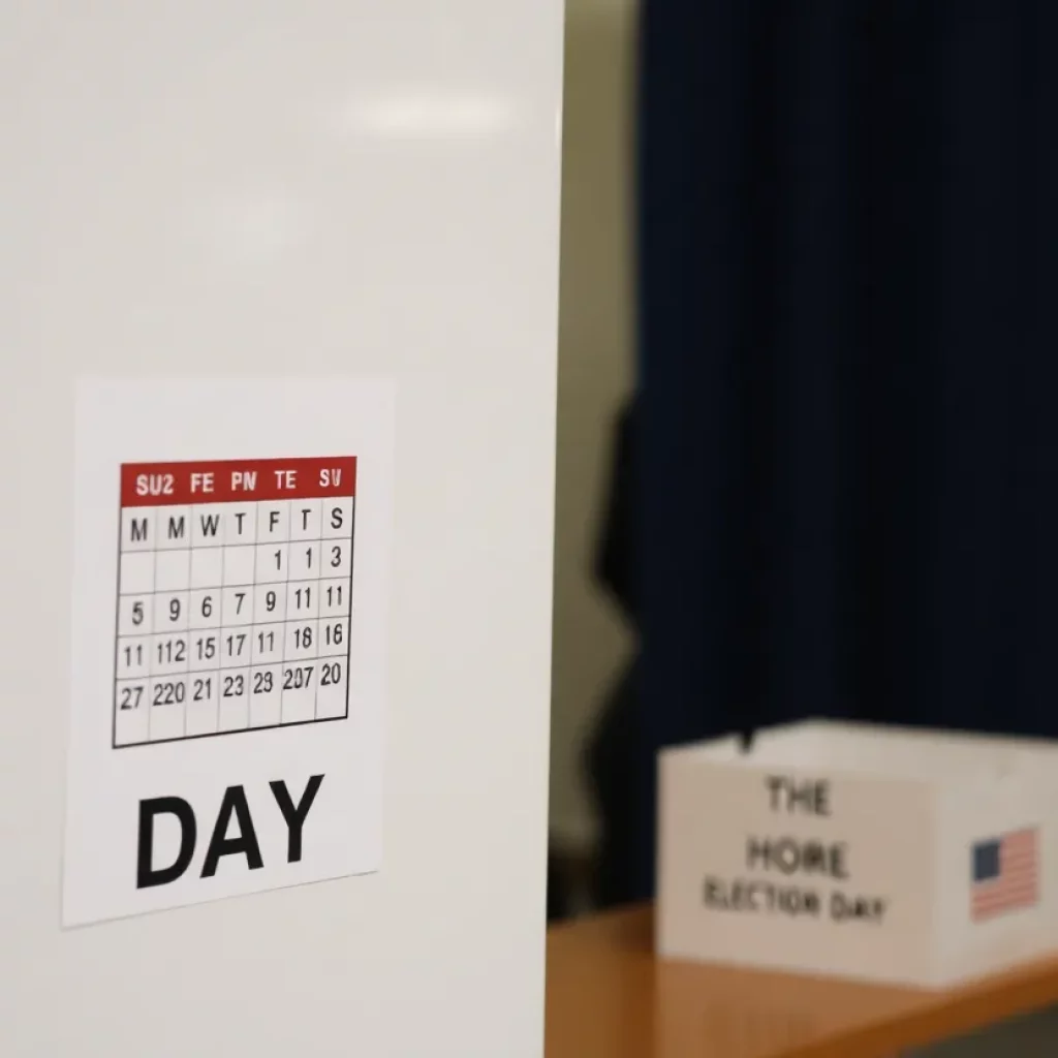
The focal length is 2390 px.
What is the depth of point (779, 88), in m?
3.232
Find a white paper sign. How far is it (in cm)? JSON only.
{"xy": [227, 642], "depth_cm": 117.4}
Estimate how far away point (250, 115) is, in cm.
116.1
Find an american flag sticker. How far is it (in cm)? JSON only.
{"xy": [1004, 874], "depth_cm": 248.0}
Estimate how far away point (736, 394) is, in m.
3.278
